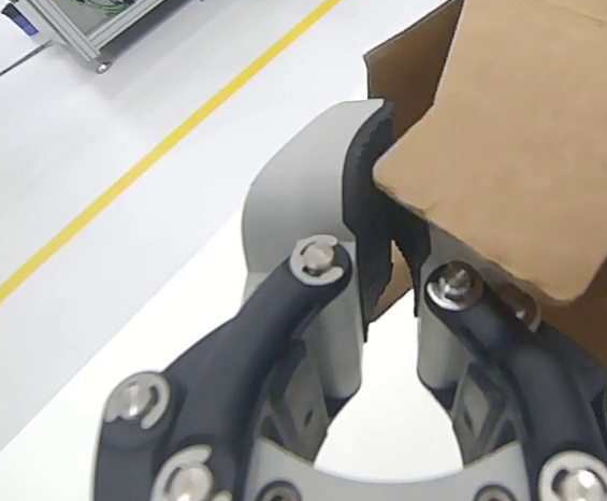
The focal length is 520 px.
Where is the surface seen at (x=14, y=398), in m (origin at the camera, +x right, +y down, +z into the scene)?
(-0.829, 0.417, 1.689)

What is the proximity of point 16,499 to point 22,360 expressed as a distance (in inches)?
55.21

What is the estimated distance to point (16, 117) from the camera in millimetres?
2963

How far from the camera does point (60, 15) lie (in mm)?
2552

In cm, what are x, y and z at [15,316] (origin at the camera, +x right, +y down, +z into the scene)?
(-95.5, 21.1, 191.2)

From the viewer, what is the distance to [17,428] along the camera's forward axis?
161.6 cm

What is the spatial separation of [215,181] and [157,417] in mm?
1720

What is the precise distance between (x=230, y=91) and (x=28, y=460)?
5.641 feet

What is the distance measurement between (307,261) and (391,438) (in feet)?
1.00

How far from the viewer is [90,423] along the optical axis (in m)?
0.51

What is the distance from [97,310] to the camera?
1713 millimetres

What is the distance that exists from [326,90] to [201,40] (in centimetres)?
100.8

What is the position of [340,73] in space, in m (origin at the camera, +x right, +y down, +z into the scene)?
(0.122, -0.618, 1.752)

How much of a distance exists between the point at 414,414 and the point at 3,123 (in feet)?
10.67

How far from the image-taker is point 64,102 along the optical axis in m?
2.77

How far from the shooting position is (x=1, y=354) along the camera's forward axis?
183.0 cm

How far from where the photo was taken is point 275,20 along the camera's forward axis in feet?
7.26

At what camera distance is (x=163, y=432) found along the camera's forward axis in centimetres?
8.4
